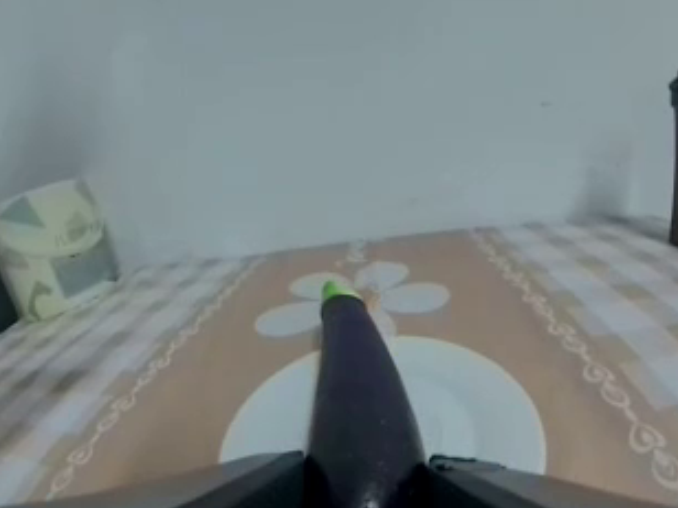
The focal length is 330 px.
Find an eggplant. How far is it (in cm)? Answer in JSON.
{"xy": [359, 394], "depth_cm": 12.2}
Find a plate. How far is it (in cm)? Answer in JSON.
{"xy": [491, 405], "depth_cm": 16.4}
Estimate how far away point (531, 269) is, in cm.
32.4
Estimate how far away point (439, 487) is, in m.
0.09
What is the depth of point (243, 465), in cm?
9.3
